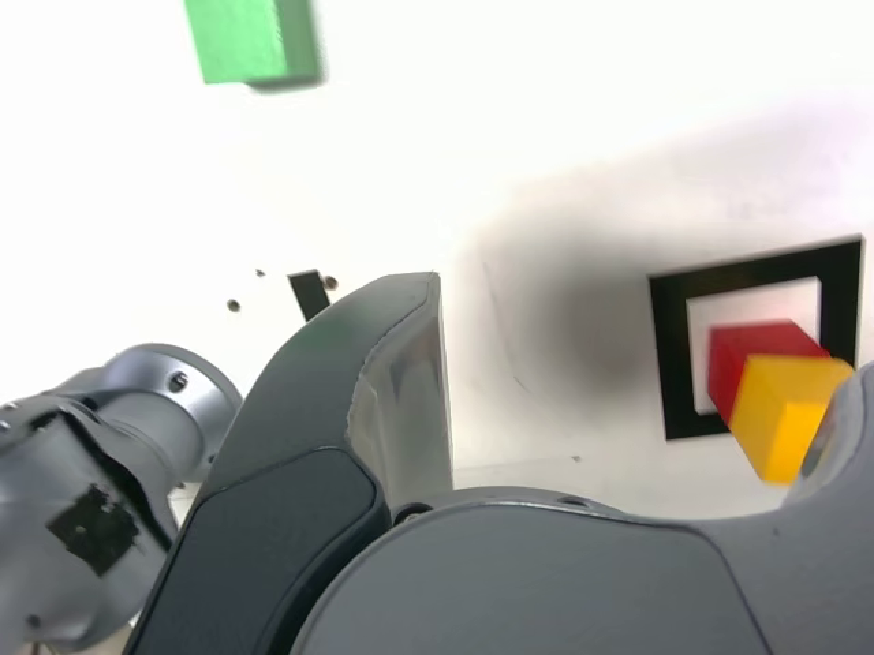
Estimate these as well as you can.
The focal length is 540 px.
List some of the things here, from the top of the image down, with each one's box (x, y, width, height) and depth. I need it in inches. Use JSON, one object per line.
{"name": "green block", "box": [186, 0, 135, 83], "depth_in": 8.4}
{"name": "red block", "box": [709, 321, 121, 103], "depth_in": 10.2}
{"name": "yellow block", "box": [729, 355, 125, 128], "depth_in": 8.3}

